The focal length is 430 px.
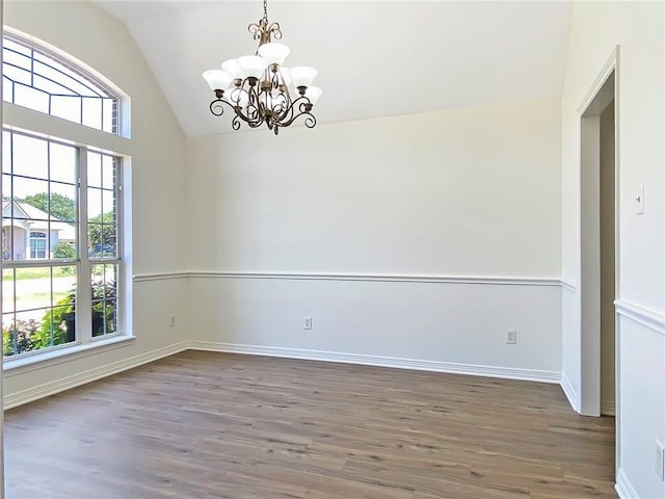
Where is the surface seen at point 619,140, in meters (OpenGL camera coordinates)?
(1.39, 0.52, -2.09)

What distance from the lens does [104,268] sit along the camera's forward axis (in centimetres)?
423

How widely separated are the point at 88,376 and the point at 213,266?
5.57ft

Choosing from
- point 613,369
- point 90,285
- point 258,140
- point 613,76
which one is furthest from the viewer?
point 258,140

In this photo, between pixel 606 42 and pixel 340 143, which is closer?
pixel 606 42

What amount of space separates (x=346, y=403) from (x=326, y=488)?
1133 millimetres

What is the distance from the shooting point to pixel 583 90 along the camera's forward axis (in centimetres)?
292

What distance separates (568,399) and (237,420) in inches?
98.3

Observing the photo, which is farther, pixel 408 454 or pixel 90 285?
pixel 90 285

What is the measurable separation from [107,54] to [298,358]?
3502mm

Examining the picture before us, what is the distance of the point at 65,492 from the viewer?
84.5 inches

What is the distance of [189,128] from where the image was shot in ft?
16.5

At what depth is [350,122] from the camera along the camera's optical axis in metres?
4.42

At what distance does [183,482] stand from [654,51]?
2.89 m

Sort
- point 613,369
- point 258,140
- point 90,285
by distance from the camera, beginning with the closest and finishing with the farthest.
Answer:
point 613,369, point 90,285, point 258,140

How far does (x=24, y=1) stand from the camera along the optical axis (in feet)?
10.9

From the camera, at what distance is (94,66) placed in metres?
3.93

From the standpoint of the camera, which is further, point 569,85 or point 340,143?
point 340,143

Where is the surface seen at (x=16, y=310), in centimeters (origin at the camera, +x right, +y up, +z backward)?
(-249, -48, -341)

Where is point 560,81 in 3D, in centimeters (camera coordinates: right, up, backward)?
(195, 144, -371)

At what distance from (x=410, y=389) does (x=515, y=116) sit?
258 centimetres

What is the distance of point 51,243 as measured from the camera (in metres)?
3.69

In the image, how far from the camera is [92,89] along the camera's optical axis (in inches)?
160
